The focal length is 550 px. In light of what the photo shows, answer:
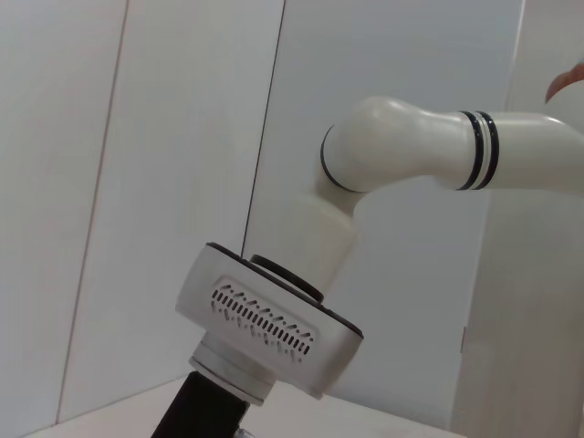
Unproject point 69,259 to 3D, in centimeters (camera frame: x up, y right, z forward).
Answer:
(-4.0, -22.8, 59.2)

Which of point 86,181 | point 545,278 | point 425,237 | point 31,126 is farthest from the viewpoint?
point 545,278

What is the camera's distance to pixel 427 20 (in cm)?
92.2

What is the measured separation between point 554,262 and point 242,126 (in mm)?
1236

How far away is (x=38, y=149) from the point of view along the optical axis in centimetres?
52.8

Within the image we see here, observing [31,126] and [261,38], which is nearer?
[31,126]

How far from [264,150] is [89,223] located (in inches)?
17.12

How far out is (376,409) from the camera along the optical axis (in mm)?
902

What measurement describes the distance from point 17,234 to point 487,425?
161.7 centimetres

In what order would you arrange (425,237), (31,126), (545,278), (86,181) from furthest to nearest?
(545,278) > (425,237) > (86,181) > (31,126)

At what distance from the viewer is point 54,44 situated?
52.4 centimetres

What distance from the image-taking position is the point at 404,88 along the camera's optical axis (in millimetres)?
927

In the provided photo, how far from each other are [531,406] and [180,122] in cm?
149.5

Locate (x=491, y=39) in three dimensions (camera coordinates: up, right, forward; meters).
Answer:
(0.292, 0.329, 0.899)

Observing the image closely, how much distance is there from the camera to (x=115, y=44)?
1.970 feet

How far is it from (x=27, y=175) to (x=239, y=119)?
430 millimetres

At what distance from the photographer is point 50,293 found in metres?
0.574

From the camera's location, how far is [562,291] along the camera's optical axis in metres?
1.711

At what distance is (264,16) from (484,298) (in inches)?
47.75

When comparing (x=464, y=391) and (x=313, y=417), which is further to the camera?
(x=464, y=391)

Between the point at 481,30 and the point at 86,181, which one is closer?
the point at 86,181

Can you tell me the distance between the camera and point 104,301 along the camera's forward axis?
656 mm

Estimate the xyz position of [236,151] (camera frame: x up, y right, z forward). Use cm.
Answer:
(11.6, -8.0, 90.8)
